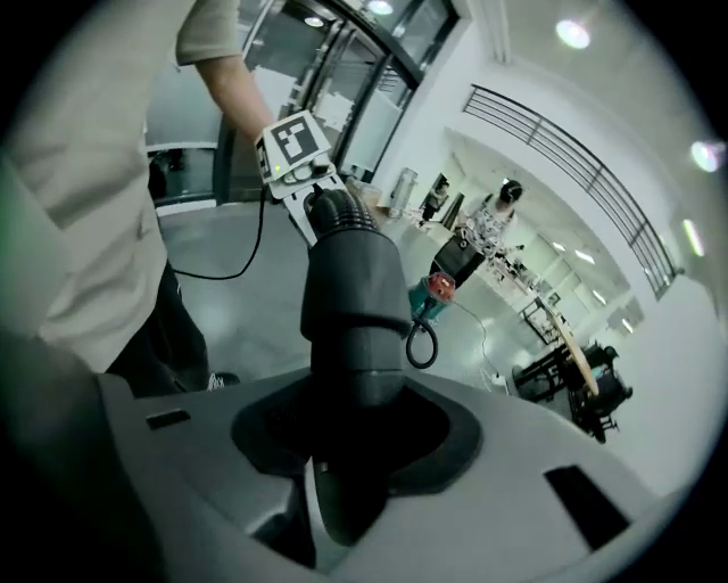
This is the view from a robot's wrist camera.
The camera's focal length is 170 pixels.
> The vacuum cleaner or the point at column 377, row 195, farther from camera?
The point at column 377, row 195 is deeper.
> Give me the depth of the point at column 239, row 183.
1.62 m, roughly.
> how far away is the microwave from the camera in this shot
I don't see the microwave anywhere in the frame.
